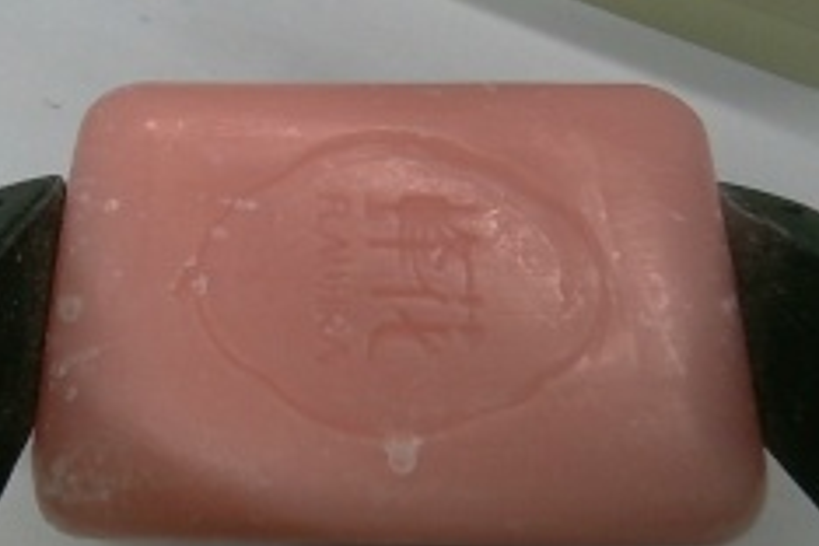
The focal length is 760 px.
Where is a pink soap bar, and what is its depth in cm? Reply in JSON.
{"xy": [393, 337], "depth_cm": 7.9}
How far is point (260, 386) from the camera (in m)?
0.08
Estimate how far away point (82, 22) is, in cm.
16.6
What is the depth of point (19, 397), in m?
0.08
